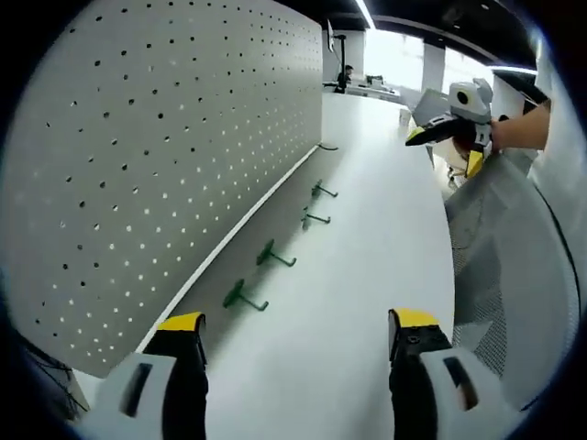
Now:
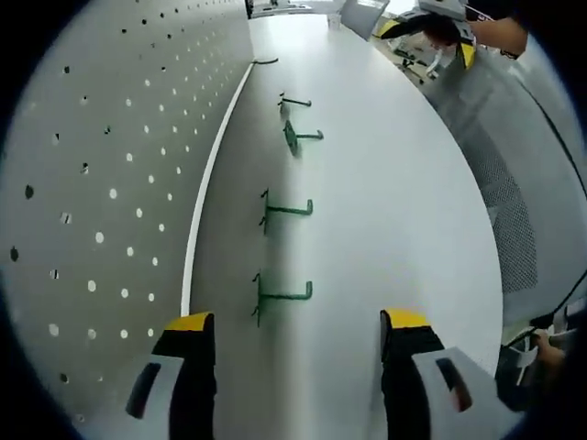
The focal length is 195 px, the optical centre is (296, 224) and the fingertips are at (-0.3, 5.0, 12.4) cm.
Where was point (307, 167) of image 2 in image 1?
[308, 239]
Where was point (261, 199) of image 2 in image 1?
[268, 243]
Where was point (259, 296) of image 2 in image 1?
[236, 295]
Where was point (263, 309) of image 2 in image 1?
[234, 302]
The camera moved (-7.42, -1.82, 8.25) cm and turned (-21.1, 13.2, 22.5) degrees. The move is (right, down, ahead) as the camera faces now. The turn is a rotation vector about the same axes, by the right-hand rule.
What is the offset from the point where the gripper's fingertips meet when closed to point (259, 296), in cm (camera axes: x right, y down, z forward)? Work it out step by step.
Match in image 1: (236, 295)
Lens distortion: small
Corrected for the turn = (236, 295) rotated by (21.1, -13.2, -22.5) degrees = (210, 250)
Disparity in x = 210 - 259 = -49 px
Pixels from centre = 210 - 296 = -86 px
Depth = (focal length · move right - pixels from centre · move ahead) / disparity = (195 · (-7.42) - (-86) · 8.25) / (-49) = (-1446.9 - (-709.5)) / (-49) = -737.4 / (-49) = 15.0 cm
Right of the camera ≈ -3.0 cm
Down from the camera ≈ 6.0 cm
Offset = (right, down, depth) - fingertips = (-3.0, 6.0, 15.0) - (-0.3, 5.0, 12.4) = (-2.7, 1.0, 2.6) cm
Between the fingers? no
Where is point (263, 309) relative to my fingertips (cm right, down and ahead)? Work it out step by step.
Match in image 1: (234, 302)
Lens distortion: small
Corrected for the turn = (234, 302) rotated by (21.1, -13.2, -22.5) degrees = (211, 257)
Disparity in x = 211 - 263 = -52 px
Pixels from centre = 211 - 296 = -85 px
Depth = (focal length · move right - pixels from centre · move ahead) / disparity = (195 · (-7.42) - (-85) · 8.25) / (-52) = (-1446.9 - (-701.25)) / (-52) = -745.65 / (-52) = 14.3 cm
Right of the camera ≈ -2.6 cm
Down from the camera ≈ 6.8 cm
Offset = (right, down, depth) - fingertips = (-2.6, 6.8, 14.3) - (-0.3, 5.0, 12.4) = (-2.3, 1.8, 1.9) cm
Between the fingers? no
